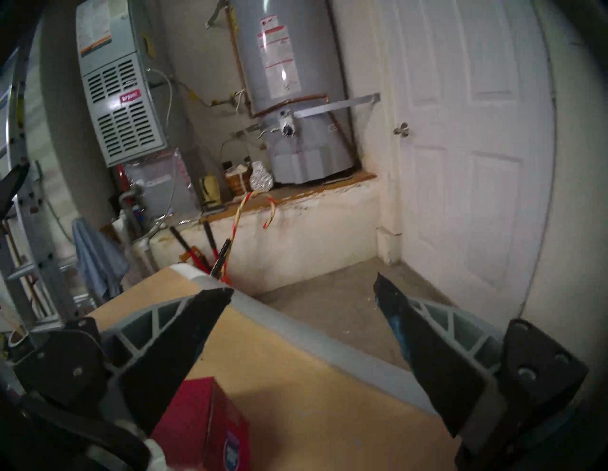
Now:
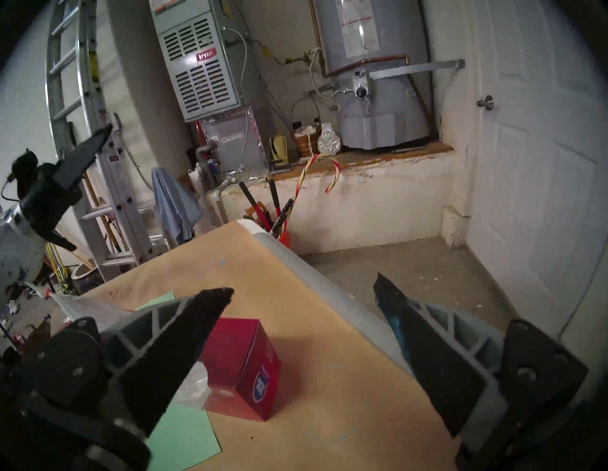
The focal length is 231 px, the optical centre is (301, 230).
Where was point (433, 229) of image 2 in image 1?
[370, 250]
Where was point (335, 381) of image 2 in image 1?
[317, 429]
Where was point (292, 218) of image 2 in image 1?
[232, 260]
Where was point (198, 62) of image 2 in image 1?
[121, 104]
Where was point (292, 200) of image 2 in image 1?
[229, 241]
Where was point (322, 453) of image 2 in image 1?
out of view
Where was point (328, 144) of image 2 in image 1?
[261, 182]
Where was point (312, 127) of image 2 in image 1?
[243, 166]
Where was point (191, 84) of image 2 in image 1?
[113, 127]
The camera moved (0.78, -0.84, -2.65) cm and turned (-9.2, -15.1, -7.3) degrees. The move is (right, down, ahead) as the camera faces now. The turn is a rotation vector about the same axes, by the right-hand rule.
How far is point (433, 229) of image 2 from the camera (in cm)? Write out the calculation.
Same point in image 1: (370, 250)
Lens distortion: small
Without the rotation = (370, 250) rotated by (9.2, 15.1, 7.3) degrees = (442, 227)
Shift in x = 442 - 433 = 9 px, too small to triangulate
Estimated depth ~ 150.0 cm
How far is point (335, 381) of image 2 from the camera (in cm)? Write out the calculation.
Same point in image 1: (317, 429)
Lens distortion: too large to triangulate
Estimated depth ~ 21.4 cm
